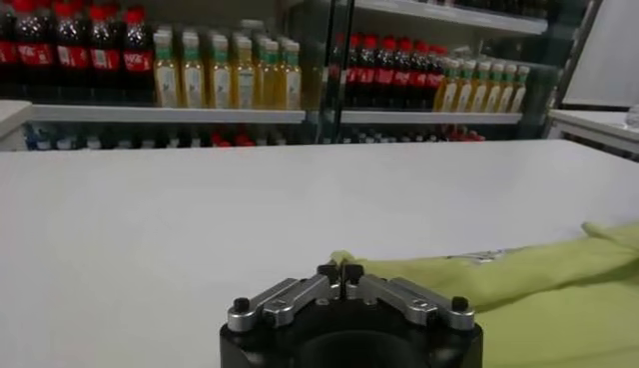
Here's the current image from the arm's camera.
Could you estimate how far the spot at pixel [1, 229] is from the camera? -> 11.4 inches.
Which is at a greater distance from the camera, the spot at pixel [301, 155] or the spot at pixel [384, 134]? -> The spot at pixel [384, 134].
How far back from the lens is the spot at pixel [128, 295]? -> 9.5 inches.
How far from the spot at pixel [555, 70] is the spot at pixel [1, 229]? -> 63.3 inches.
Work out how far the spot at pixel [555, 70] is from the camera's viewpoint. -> 49.5 inches.
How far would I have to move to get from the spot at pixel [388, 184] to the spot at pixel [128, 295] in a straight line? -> 13.4 inches.
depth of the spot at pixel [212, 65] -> 36.2 inches.
